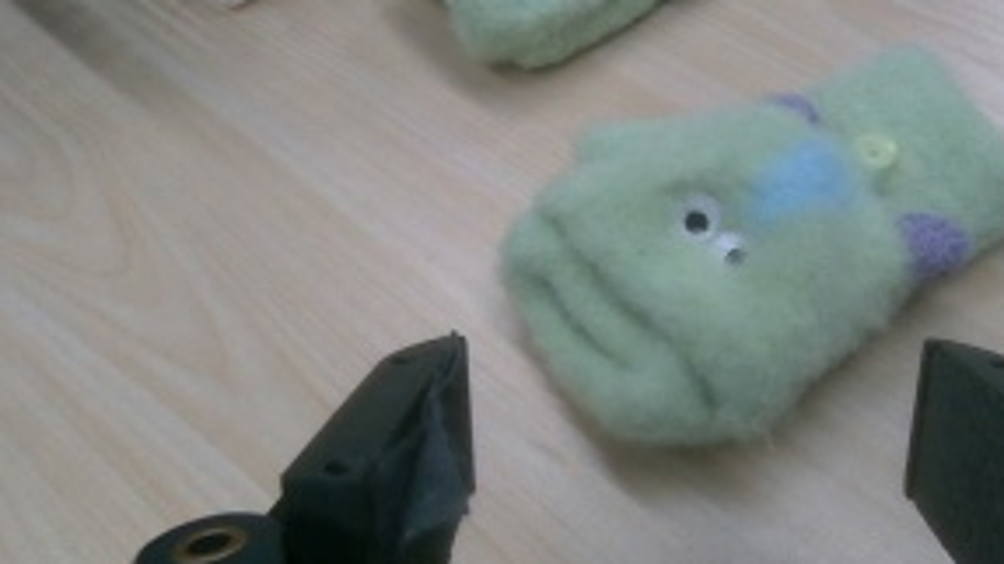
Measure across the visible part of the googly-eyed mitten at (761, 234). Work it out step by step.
Actual span: about 6.4 cm
Edges: (669, 117), (853, 351)
Apparent span = sqrt((853 - 669)^2 + (351 - 117)^2) = 298 px
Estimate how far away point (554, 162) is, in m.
0.197
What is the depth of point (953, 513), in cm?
9.0
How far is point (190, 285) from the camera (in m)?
0.185
